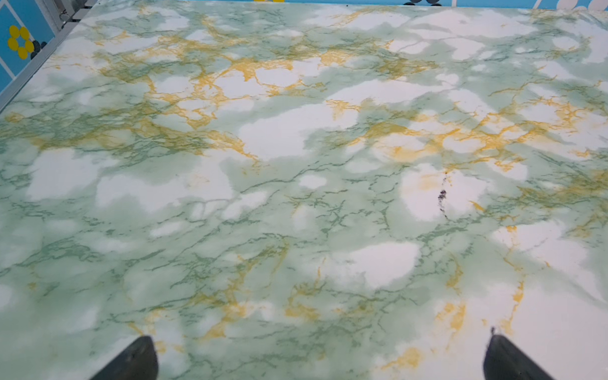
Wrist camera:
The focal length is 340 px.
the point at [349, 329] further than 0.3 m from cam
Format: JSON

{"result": false}

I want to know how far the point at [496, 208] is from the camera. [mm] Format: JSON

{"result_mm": 210}

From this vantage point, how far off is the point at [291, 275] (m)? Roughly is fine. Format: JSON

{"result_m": 0.19}

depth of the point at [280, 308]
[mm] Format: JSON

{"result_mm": 177}

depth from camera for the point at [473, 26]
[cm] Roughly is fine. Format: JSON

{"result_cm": 34}

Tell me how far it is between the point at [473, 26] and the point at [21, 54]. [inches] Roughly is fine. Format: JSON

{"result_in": 19}

